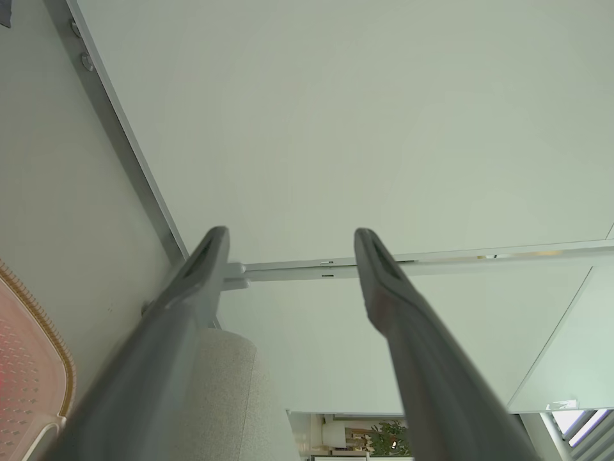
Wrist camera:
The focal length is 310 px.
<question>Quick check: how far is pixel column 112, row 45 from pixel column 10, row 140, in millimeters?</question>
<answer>It's about 257 millimeters.</answer>
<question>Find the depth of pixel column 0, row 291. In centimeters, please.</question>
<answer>Approximately 32.2 centimeters.</answer>
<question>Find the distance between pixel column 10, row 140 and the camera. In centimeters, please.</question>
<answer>I'd say 45.6 centimeters.</answer>
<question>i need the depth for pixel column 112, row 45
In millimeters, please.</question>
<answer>554 millimeters or so.</answer>
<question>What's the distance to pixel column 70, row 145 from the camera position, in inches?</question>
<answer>I'd estimate 22.7 inches.</answer>
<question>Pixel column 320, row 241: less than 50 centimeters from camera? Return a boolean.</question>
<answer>false</answer>
